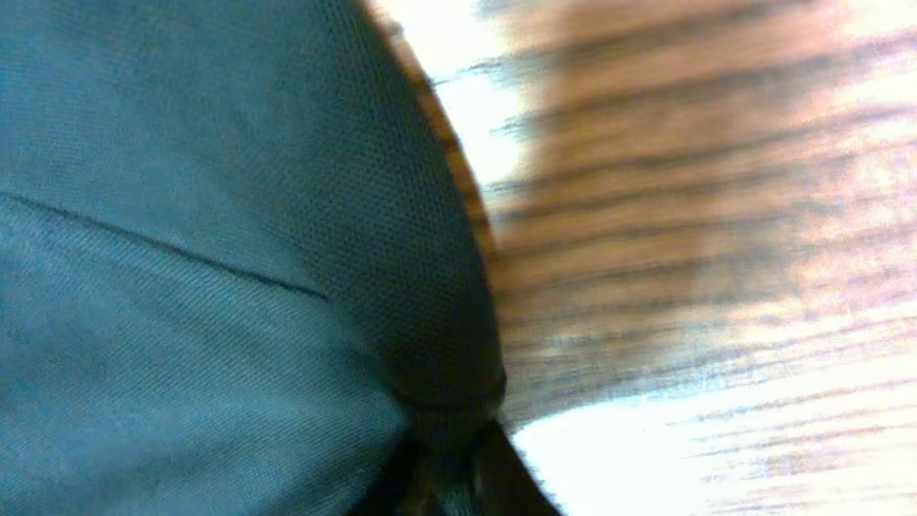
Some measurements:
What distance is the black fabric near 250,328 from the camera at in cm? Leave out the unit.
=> 10
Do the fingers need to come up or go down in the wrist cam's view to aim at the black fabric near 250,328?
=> up
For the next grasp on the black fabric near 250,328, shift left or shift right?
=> left
